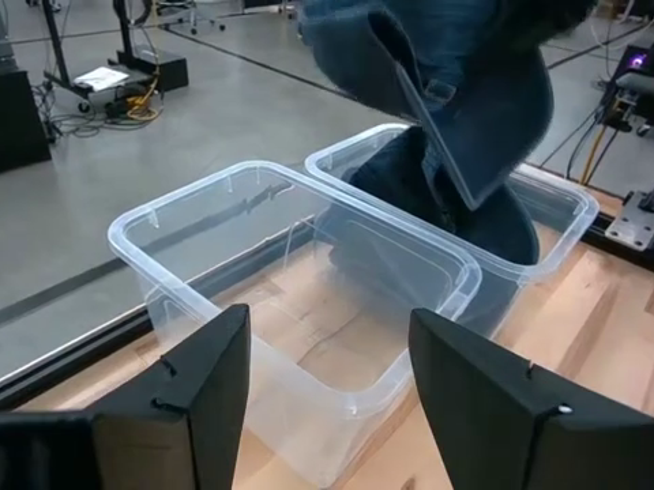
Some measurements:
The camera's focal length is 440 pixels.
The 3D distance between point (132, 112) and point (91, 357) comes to 298 centimetres.
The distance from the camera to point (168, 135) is 272 centimetres.
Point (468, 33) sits 37 centimetres from the camera.
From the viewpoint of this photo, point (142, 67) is 319 centimetres away.
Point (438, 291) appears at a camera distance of 41 centimetres.
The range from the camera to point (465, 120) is 39 centimetres.
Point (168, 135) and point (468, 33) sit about 265 centimetres from each other.
